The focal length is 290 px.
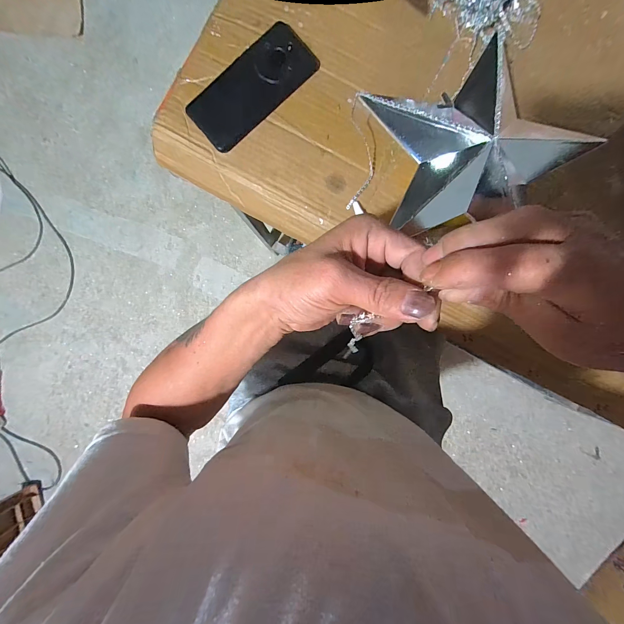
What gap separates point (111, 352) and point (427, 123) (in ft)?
4.38

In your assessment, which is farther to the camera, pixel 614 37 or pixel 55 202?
pixel 55 202

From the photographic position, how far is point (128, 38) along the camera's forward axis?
116.0 centimetres

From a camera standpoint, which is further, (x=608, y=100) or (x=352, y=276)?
(x=608, y=100)

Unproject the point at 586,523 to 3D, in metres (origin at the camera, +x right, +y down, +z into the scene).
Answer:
(1.007, 0.775, 1.078)

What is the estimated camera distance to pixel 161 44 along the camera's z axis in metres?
1.15

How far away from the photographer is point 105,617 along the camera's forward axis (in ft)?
0.46

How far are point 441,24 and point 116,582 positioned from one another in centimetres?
61.6

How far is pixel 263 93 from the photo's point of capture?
0.38m

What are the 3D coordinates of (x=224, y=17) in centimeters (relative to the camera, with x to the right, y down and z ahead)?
(-11.4, -38.6, 38.5)

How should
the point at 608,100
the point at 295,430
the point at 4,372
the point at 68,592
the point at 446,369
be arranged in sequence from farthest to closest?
the point at 4,372
the point at 446,369
the point at 608,100
the point at 295,430
the point at 68,592

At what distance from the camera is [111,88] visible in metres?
1.19

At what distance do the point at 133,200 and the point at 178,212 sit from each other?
7.83 inches

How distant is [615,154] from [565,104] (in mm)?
88

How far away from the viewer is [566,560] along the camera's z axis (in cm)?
106.0

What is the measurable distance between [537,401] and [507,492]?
0.36 m

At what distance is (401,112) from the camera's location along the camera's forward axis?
29.8cm

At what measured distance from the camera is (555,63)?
1.242 ft

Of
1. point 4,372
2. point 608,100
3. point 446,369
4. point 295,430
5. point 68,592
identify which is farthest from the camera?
point 4,372

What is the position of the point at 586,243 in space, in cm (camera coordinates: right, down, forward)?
(13.3, -3.3, 14.3)

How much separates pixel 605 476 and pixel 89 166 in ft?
7.63

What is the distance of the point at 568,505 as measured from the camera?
3.550ft

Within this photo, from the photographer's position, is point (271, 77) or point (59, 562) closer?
point (59, 562)
